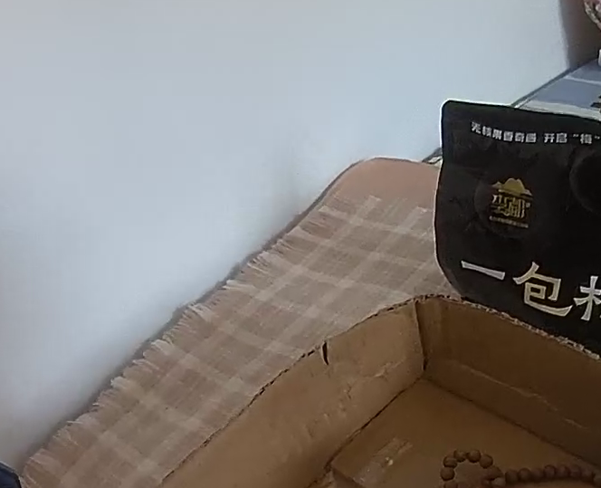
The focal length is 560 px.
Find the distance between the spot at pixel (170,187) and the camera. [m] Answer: 0.432m
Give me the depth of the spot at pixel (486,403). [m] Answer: 0.276m
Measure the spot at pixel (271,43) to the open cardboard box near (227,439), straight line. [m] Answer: 0.356m
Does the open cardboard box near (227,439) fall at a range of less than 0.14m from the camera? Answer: no
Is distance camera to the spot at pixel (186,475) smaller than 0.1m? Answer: no
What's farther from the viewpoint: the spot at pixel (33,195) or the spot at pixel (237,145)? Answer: the spot at pixel (237,145)
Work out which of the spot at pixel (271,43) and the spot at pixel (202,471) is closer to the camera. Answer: the spot at pixel (202,471)
